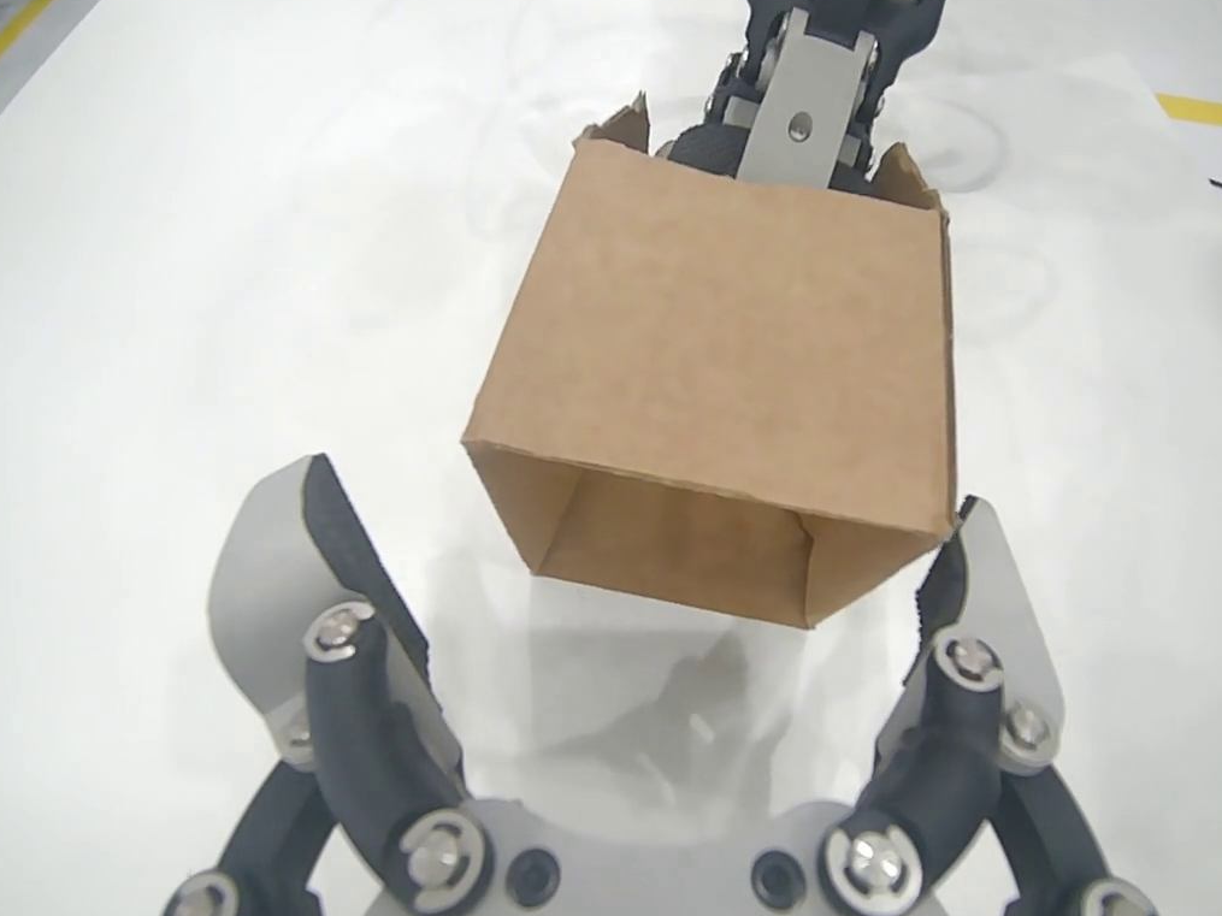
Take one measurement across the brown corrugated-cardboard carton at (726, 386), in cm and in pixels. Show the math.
True span ≈ 10.7 cm
Edge pixels: (685, 603), (764, 187)
Span in the image = √((764 - 685)² + (603 - 187)²) = 423 px
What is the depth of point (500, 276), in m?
0.213
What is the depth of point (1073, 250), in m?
0.239
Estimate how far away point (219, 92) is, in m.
0.252
